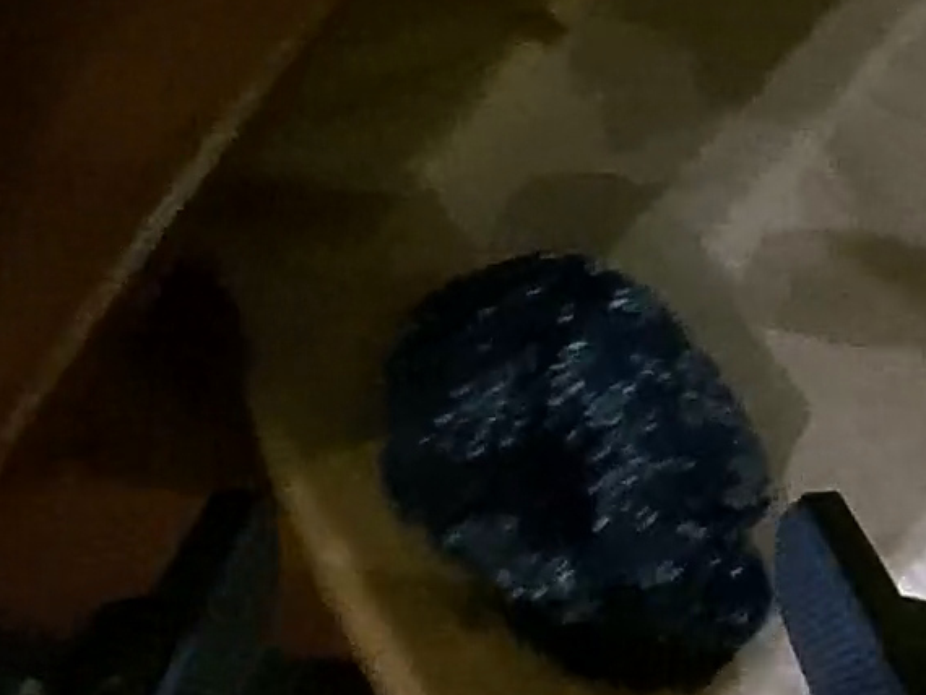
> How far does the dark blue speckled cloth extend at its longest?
92 mm.
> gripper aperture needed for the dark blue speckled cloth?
59 mm.
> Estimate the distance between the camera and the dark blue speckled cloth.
177 mm.
